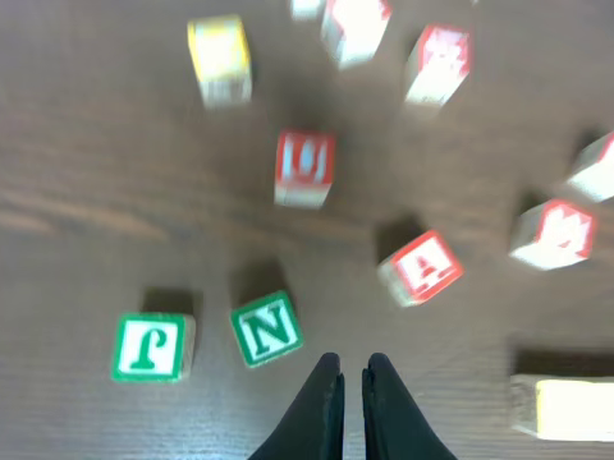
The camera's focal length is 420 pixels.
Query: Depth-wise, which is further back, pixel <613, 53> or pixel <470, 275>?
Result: pixel <613, 53>
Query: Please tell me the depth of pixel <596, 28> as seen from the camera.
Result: 313 millimeters
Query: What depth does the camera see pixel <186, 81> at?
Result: 270 millimeters
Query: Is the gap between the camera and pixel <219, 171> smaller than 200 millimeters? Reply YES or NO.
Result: NO
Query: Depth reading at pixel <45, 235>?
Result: 240 millimeters
